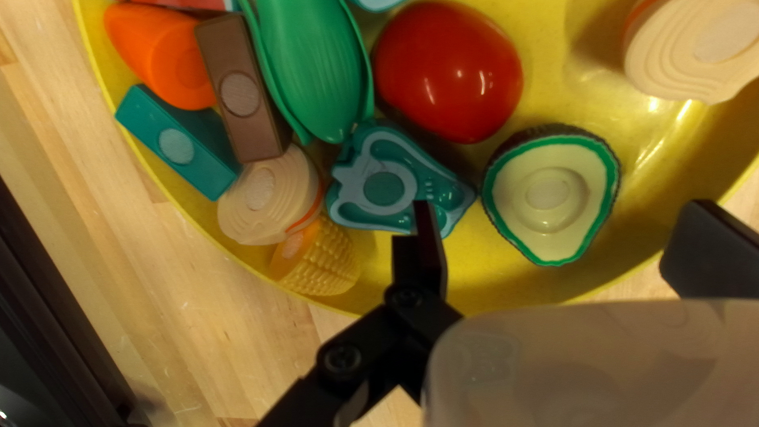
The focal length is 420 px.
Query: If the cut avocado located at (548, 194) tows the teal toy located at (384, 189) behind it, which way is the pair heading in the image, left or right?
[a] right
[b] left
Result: a
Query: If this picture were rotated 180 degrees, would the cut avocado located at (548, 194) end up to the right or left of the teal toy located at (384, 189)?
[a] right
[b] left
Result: b
